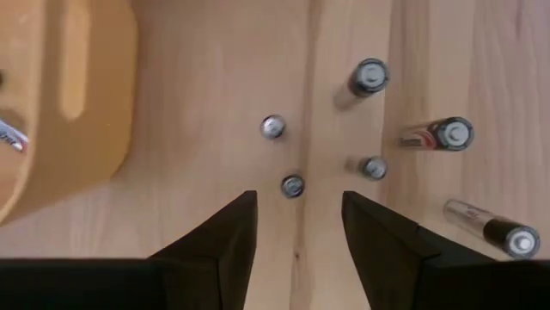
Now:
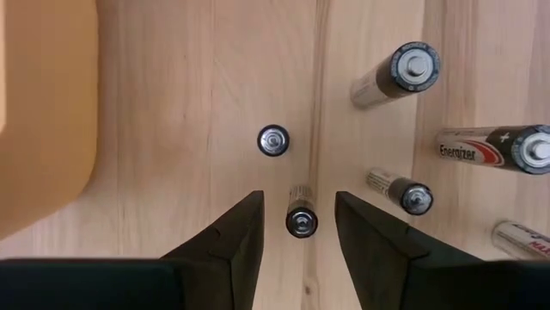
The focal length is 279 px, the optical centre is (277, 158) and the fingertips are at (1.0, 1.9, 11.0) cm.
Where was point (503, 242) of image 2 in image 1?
[450, 215]
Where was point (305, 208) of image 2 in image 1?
[297, 175]
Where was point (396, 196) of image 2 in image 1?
[361, 170]
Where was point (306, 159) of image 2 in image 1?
[298, 149]
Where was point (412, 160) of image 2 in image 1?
[381, 150]
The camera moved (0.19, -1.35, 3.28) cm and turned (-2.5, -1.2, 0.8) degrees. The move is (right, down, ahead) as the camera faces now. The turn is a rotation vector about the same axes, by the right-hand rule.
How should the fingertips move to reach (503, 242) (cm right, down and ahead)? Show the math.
In image 1: (450, 215)
Lens distortion: small
With the camera's turn undone = (450, 215) rotated by (2.5, 1.2, -0.8) degrees = (458, 201)
Shift in x = 458 - 503 = -45 px
Pixels from centre = 458 - 277 = 181 px
Depth = (focal length * move right - pixels from centre * move ahead) / shift = (279 * 0.19 - 181 * 3.28) / (-45) = (53.01 - 593.68) / (-45) = -540.67 / (-45) = 12.0 cm
Right of the camera = (x - centre x) * depth / focal length = (503 - 277) * 12.0 / 279 = 9.7 cm
Down from the camera = (y - centre y) * depth / focal length = (242 - 158) * 12.0 / 279 = 3.6 cm
Offset = (right, down, depth) - fingertips = (9.7, 3.6, 12.0) - (1.0, 1.9, 11.0) = (8.7, 1.7, 1.0) cm
Is that point where the fingertips would close? no
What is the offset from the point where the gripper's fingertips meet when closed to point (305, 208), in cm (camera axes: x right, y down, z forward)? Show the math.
In image 1: (297, 175)
Lens distortion: small
With the camera's turn undone = (297, 175) rotated by (2.5, 1.2, -0.8) degrees = (303, 163)
Shift in y = 163 - 208 = -45 px
Pixels from centre = 163 - 158 = 5 px
Depth = (focal length * move down - pixels from centre * move ahead) / shift = (279 * (-1.35) - 5 * 3.28) / (-45) = (-376.65 - 16.4) / (-45) = -393.05 / (-45) = 8.7 cm
Right of the camera = (x - centre x) * depth / focal length = (305 - 277) * 8.7 / 279 = 0.9 cm
Down from the camera = (y - centre y) * depth / focal length = (208 - 158) * 8.7 / 279 = 1.6 cm
Offset = (right, down, depth) - fingertips = (0.9, 1.6, 8.7) - (1.0, 1.9, 11.0) = (-0.1, -0.3, -2.3) cm
Is that point where the fingertips would close? maybe
